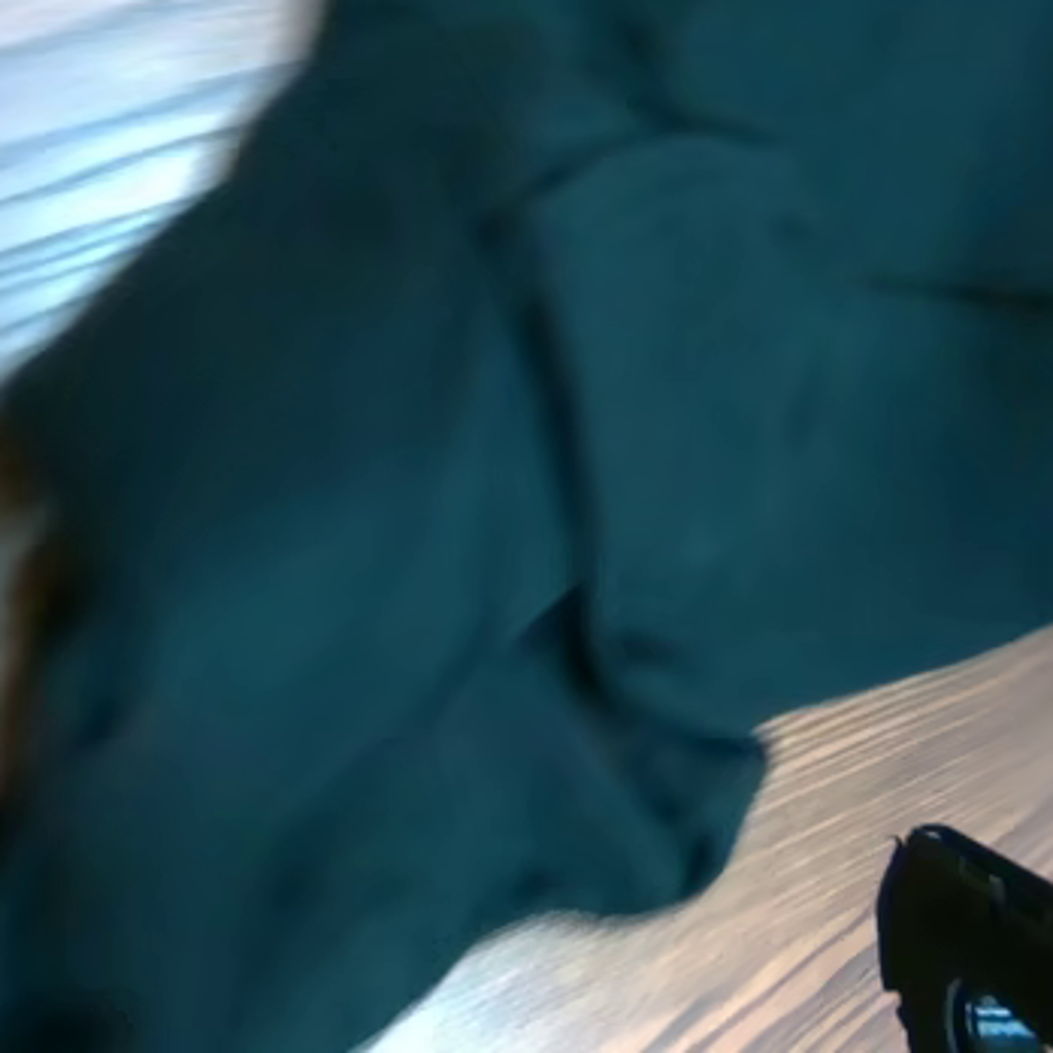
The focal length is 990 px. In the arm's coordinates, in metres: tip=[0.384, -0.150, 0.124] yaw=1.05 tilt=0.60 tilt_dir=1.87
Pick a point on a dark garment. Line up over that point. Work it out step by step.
Dark garment: at (630, 403)
Where the gripper would land: (181, 655)
Gap right in the picture ≈ 0.120 m
Gap up in the picture ≈ 0.058 m
Picture right, in the arm's axes = (cos(yaw), sin(yaw)) = (cos(1.05), sin(1.05)) = (0.498, 0.867)
Picture up, in the arm's axes = (-sin(yaw), cos(yaw)) = (-0.867, 0.498)
Move = gap right · picture right + gap up · picture up = 0.120 · (0.498, 0.867) + 0.058 · (-0.867, 0.498) = (0.009, 0.133) m
Goal = tip + move = (0.384, -0.150) + (0.009, 0.133) = (0.393, -0.017) m
Distance to move = √(0.009² + 0.133²) = 0.133 m
Lined up to begin with (within 0.02 m)? 0.133 ≥ 0.02, so no
